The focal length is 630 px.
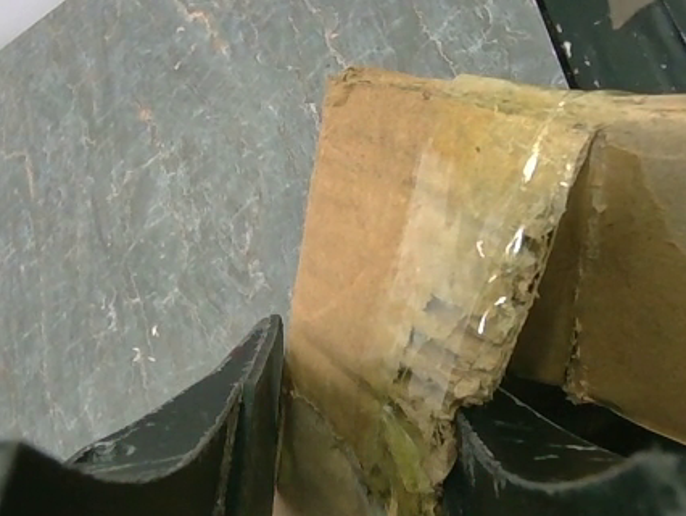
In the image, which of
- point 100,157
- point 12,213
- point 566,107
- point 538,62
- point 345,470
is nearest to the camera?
point 566,107

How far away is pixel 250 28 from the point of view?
0.57 metres

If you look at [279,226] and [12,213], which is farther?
[12,213]

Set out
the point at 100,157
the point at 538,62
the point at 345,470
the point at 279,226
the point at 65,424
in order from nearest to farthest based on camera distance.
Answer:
the point at 345,470
the point at 538,62
the point at 279,226
the point at 65,424
the point at 100,157

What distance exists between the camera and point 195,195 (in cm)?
53.7

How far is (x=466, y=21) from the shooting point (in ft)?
1.46

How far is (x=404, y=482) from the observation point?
0.10 m

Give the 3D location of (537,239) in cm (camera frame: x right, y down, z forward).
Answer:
(2.6, -0.3, 8.5)

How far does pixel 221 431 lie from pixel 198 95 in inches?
21.25

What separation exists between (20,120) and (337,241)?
0.77 metres

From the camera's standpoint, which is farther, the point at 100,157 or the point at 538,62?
the point at 100,157

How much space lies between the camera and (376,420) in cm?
10.4

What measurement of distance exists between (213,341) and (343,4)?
0.958 feet

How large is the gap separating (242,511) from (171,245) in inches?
18.07

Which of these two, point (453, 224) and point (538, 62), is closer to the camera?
point (453, 224)

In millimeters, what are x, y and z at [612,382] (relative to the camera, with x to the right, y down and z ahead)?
(43, 20, 99)

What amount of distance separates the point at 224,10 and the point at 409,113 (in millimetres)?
562

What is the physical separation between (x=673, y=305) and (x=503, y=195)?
28 mm

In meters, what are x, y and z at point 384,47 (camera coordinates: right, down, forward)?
(0.031, -0.160, 0.478)

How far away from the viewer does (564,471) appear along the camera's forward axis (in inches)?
2.66

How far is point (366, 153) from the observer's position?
110 mm

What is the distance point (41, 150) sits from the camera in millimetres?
706

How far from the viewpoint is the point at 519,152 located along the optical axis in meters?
0.09
